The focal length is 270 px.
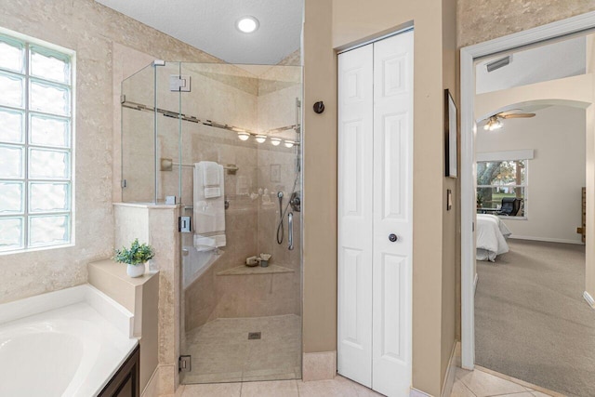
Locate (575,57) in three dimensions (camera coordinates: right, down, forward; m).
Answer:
(3.71, -1.89, 3.60)

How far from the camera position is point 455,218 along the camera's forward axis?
1945mm

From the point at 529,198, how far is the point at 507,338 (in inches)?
244

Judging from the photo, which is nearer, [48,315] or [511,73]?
[48,315]

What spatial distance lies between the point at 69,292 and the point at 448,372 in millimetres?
2705

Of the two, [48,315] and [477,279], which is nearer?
[48,315]

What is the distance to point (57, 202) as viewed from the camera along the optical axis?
2.03 meters

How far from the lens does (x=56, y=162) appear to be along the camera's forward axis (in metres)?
2.01

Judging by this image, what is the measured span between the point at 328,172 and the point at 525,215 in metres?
7.63

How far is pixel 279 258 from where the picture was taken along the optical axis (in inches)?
85.4

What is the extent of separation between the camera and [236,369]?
193cm

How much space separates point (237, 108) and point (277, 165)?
1.88ft

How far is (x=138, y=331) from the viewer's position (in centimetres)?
157

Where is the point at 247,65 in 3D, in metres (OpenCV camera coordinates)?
(-0.41, -1.09, 2.20)

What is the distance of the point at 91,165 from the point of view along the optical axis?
2121 mm

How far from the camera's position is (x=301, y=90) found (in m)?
1.92

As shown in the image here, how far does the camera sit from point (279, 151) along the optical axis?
213cm

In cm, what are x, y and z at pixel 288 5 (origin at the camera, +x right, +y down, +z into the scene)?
(-7, -157, 218)

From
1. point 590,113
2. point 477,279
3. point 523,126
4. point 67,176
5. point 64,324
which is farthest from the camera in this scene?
point 523,126

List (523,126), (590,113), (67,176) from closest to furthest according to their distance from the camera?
(67,176) < (590,113) < (523,126)

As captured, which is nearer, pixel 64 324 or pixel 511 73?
pixel 64 324

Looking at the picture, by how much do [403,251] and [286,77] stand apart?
5.02 feet

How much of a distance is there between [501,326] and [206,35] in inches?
156
